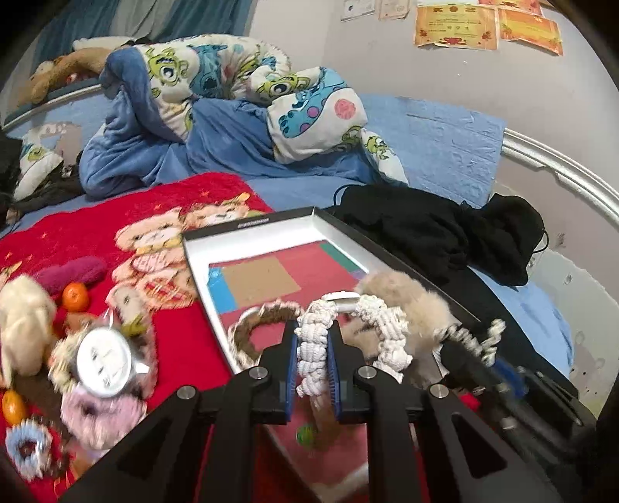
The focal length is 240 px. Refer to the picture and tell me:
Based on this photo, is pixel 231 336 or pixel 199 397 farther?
pixel 231 336

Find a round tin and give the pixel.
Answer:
(103, 358)

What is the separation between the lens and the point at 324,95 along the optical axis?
2.149 feet

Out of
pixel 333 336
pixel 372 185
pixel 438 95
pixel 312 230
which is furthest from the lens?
pixel 438 95

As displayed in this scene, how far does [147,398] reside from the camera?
12.8cm

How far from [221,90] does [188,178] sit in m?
0.529

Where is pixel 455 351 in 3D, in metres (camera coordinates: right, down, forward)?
(0.082, 0.049, 0.110)

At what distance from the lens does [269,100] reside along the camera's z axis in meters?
0.744

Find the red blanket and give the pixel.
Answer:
(77,232)

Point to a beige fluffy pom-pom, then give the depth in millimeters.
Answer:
(410, 294), 172 millimeters

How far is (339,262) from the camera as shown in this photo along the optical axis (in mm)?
302

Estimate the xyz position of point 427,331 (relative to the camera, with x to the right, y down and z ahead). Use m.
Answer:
(0.088, 0.050, 0.157)

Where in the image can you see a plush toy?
(23, 321)

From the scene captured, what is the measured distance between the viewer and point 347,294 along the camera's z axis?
12.6 centimetres

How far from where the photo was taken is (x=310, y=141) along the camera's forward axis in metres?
0.706

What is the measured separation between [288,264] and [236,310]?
0.310 feet

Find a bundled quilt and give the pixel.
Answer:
(232, 97)

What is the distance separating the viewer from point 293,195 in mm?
575

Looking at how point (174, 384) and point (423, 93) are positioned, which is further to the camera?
point (423, 93)

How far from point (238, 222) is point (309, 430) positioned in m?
0.267

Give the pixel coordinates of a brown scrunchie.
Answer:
[267,312]

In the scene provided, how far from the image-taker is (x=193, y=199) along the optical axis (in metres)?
0.467

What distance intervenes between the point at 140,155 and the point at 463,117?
1051 mm
